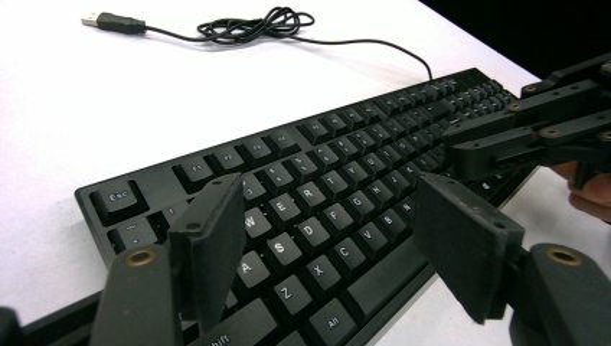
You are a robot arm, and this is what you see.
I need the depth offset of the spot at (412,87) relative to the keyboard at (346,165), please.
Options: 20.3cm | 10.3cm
10.3cm
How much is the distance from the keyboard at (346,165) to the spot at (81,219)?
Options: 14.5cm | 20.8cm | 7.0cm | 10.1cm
14.5cm
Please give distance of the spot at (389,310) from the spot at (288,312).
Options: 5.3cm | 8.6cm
5.3cm
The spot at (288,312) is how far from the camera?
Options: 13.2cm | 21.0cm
13.2cm
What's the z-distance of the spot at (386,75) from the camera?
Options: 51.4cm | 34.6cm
34.6cm
